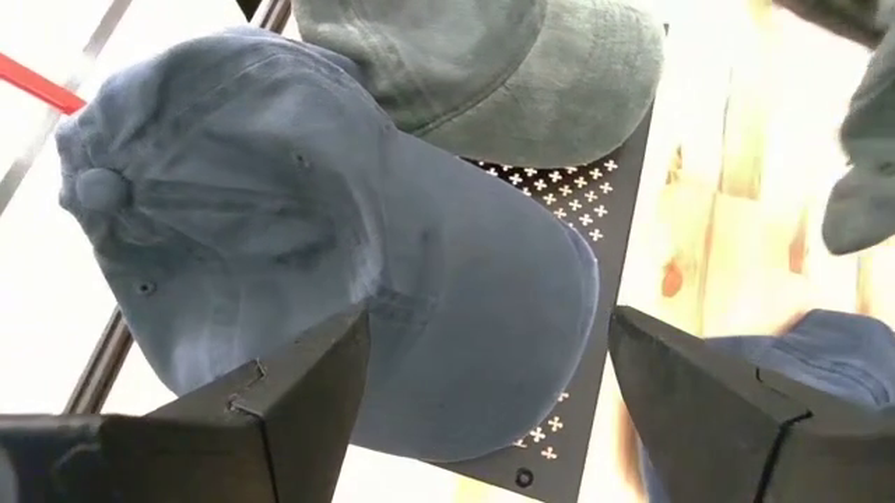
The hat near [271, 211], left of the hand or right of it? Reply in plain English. To reach the hat near [271, 211], the hand has to go left.
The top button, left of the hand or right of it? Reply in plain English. To reach the top button, the hand has to go left.
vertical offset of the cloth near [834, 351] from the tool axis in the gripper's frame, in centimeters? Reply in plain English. In the tool frame, the vertical correction needed to align with the cloth near [834, 351] is 13.3 cm down.
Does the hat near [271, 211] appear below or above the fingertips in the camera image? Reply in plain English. In the camera image, the hat near [271, 211] is above the fingertips.
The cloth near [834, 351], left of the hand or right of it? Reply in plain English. To reach the cloth near [834, 351], the hand has to go right.
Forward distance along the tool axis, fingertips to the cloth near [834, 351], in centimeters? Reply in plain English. Projected onto the approach axis, the distance from the fingertips to the cloth near [834, 351] comes to 20.5 cm.
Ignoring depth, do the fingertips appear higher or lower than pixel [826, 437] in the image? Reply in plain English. In the image, the fingertips appear higher than pixel [826, 437].
